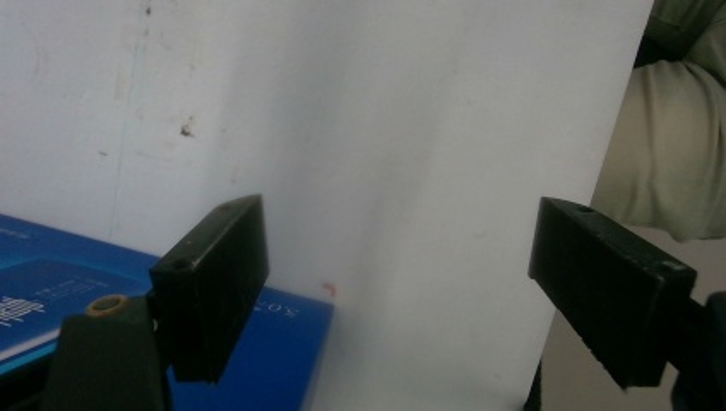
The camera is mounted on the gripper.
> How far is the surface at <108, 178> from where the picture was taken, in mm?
Approx. 239mm.
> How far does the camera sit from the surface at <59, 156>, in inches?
Approx. 9.4in.
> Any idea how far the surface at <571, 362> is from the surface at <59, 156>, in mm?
Approx. 1060mm.
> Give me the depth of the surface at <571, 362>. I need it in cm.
Approx. 90.4cm.
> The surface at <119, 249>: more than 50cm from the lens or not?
No.
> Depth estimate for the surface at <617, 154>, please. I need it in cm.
Approx. 33.1cm.
